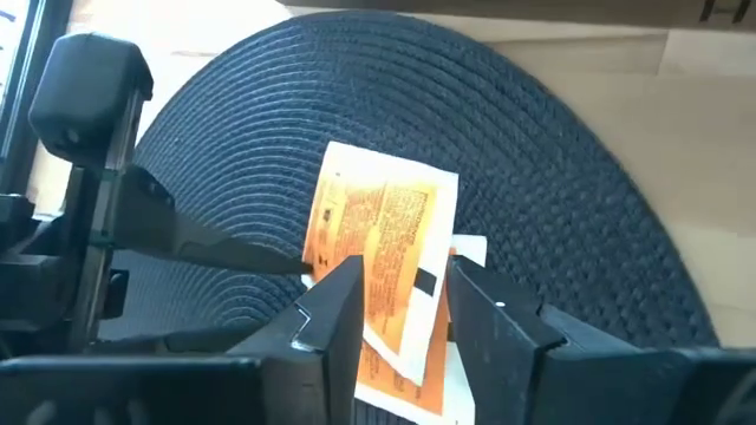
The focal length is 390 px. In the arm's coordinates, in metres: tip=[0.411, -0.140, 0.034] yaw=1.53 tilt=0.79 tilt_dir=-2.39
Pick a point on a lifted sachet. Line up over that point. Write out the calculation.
Lifted sachet: at (384, 241)
Spot straight below the gripper: (463, 276)
Gap right in the image ~ -0.024 m
Gap up in the image ~ 0.012 m
Image right, in the arm's axes = (cos(yaw), sin(yaw)) = (cos(1.53), sin(1.53)) = (0.041, 0.999)
Image up, in the arm's axes = (-sin(yaw), cos(yaw)) = (-0.999, 0.041)
Move = gap right * image right + gap up * image up = -0.024 * (0.041, 0.999) + 0.012 * (-0.999, 0.041) = (-0.013, -0.023) m
Goal = tip + move = (0.411, -0.140) + (-0.013, -0.023) = (0.398, -0.163) m
Distance to move = sqrt((-0.013)**2 + (-0.023)**2) = 0.026 m
Lined up before the move (within 0.02 m)? 0.026 >= 0.02, so no
